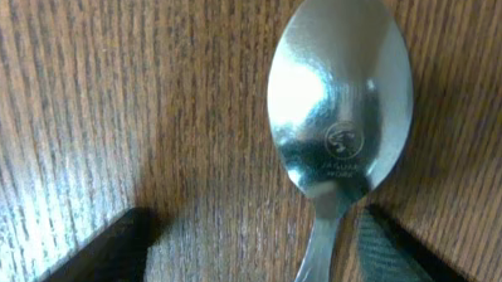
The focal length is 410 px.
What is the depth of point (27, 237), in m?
0.096
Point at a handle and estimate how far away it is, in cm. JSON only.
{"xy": [307, 278], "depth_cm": 8.7}
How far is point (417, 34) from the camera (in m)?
0.084
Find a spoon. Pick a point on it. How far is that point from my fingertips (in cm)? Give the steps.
Where the fingertips would meet: at (252, 227), depth: about 9.5 cm
Spoon: at (340, 73), depth: about 7.5 cm
Forward = object depth - fingertip depth = 7.5 - 9.5 = -2.0 cm
Right of the fingertips: about 1.6 cm
Down from the fingertips: about -3.5 cm
Straight-line distance = sqrt(forward^2 + right^2 + down^2) = sqrt((-2.0)^2 + 1.6^2 + (-3.5)^2) = 4.3 cm
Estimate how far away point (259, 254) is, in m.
0.102
